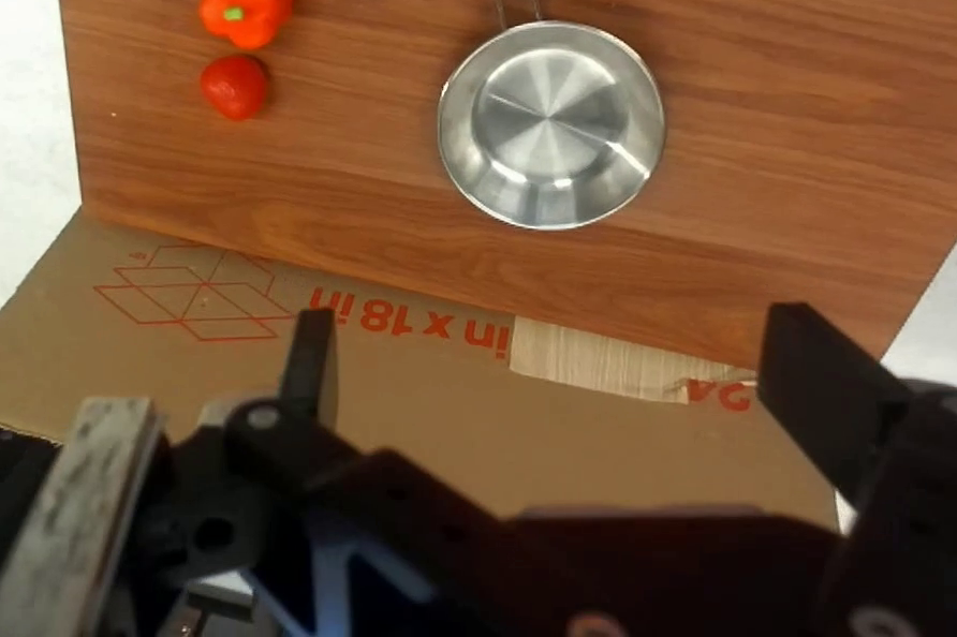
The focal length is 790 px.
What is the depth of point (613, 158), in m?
0.487
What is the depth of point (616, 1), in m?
0.452
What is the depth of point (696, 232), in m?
0.518
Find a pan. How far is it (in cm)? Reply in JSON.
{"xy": [548, 121], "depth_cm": 49.1}
